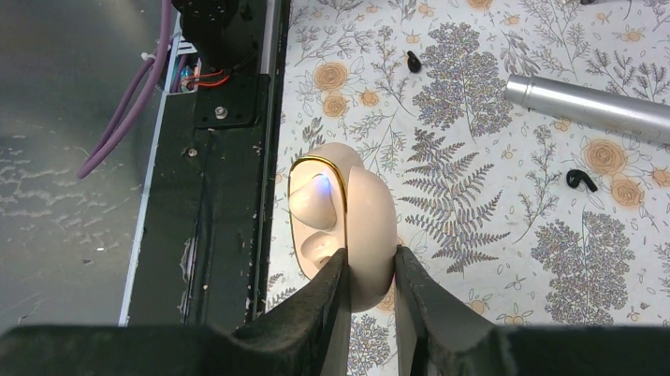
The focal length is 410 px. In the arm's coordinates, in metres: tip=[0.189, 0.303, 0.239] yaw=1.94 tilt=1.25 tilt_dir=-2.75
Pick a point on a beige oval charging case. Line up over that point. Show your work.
Beige oval charging case: at (342, 207)
Spot straight below the gripper: (372, 256)
Offset right in the picture ≈ -0.008 m
Offset up in the picture ≈ 0.012 m
Picture right, in the arm's axes = (cos(yaw), sin(yaw)) = (cos(1.94), sin(1.94)) = (-0.361, 0.933)
Picture up, in the arm's axes = (-sin(yaw), cos(yaw)) = (-0.933, -0.361)
Move = offset right × picture right + offset up × picture up = -0.008 × (-0.361, 0.933) + 0.012 × (-0.933, -0.361) = (-0.008, -0.012) m
Goal = tip + move = (0.189, 0.303) + (-0.008, -0.012) = (0.181, 0.291) m
Distance to move = √((-0.008)² + (-0.012)²) = 0.014 m
Lined up already (within 0.02 m)? 0.014 < 0.02, so yes
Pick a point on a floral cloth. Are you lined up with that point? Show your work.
Floral cloth: at (642, 253)
Spot straight below the gripper: (372, 256)
Offset right in the picture ≈ 0.224 m
Offset up in the picture ≈ 0.055 m
Picture right, in the arm's axes = (cos(yaw), sin(yaw)) = (cos(1.94), sin(1.94)) = (-0.361, 0.933)
Picture up, in the arm's axes = (-sin(yaw), cos(yaw)) = (-0.933, -0.361)
Move = offset right × picture right + offset up × picture up = 0.224 × (-0.361, 0.933) + 0.055 × (-0.933, -0.361) = (-0.132, 0.189) m
Goal = tip + move = (0.189, 0.303) + (-0.132, 0.189) = (0.057, 0.492) m
Distance to move = √((-0.132)² + 0.189²) = 0.231 m
Lined up (within 0.02 m)? 0.231 ≥ 0.02, so no
